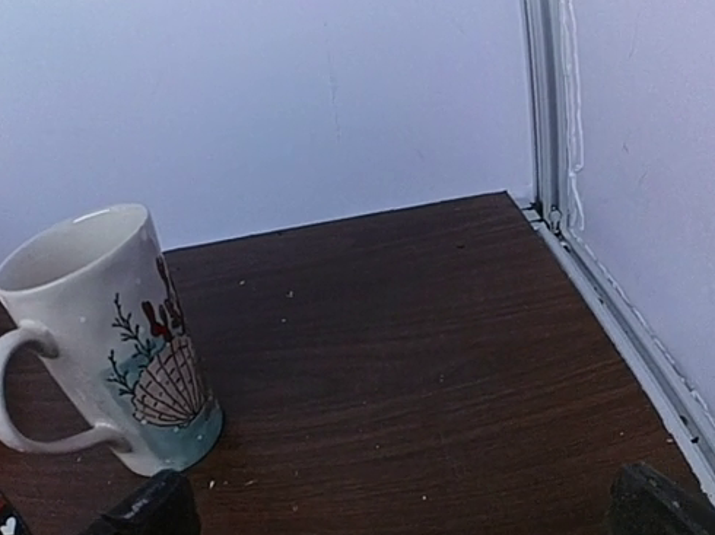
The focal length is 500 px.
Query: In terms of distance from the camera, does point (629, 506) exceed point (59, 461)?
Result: nope
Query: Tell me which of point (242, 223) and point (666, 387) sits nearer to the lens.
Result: point (666, 387)
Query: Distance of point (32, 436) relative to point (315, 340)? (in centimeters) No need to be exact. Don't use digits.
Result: twenty-three centimetres
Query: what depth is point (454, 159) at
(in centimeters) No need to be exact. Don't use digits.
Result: forty-nine centimetres
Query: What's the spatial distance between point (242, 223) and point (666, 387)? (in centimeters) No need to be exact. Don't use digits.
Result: forty-three centimetres
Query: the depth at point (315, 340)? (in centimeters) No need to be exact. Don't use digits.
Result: thirty-five centimetres
